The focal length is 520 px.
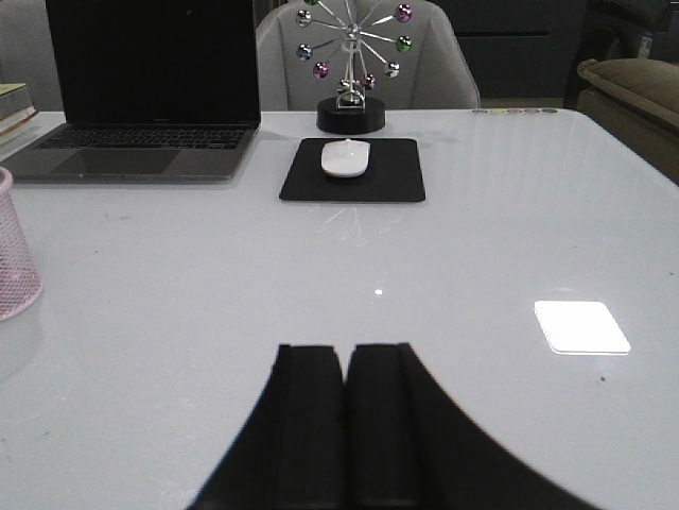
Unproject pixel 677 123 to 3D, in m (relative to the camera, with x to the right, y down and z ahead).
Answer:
(0.734, -0.256, 1.134)

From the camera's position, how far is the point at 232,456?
0.079 meters

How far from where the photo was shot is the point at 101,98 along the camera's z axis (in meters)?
0.795

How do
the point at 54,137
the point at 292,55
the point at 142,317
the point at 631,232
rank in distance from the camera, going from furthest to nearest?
the point at 292,55 > the point at 54,137 > the point at 631,232 > the point at 142,317

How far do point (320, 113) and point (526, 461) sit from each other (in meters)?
0.602

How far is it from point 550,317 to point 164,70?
2.103ft

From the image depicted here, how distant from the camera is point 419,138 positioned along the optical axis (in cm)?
74.8

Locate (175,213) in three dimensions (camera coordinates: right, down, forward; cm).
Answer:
(-17.1, -3.2, 55.6)

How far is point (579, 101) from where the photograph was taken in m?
1.586

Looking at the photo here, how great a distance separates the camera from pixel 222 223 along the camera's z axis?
53.3 centimetres

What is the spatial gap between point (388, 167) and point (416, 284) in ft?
0.831

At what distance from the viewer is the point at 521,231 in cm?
51.0

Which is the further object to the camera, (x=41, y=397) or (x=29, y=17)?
(x=29, y=17)

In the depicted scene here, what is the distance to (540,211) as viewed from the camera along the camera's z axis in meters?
0.545

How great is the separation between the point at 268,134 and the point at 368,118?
15.0 cm

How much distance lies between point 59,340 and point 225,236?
176 mm

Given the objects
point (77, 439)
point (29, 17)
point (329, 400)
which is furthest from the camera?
point (29, 17)

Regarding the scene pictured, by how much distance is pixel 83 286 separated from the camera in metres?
0.441

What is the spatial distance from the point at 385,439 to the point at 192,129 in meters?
0.748

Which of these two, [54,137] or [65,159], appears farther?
[54,137]

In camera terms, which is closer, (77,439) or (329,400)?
(329,400)

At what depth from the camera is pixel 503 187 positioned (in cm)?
59.9

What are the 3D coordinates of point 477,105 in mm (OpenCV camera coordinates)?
(243, -235, 902)
